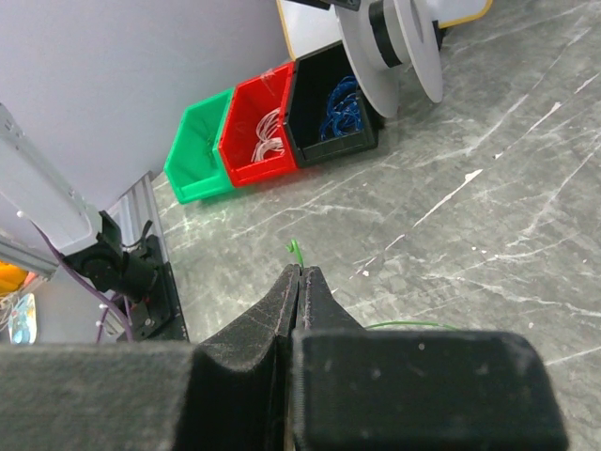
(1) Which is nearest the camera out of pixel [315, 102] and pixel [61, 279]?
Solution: Pixel [315, 102]
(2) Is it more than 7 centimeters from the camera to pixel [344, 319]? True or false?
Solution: True
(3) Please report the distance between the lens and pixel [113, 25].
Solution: 69.5 centimeters
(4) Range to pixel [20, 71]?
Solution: 68.9 centimeters
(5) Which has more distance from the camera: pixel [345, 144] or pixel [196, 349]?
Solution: Pixel [345, 144]
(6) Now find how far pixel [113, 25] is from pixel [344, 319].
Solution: 77.2 centimeters
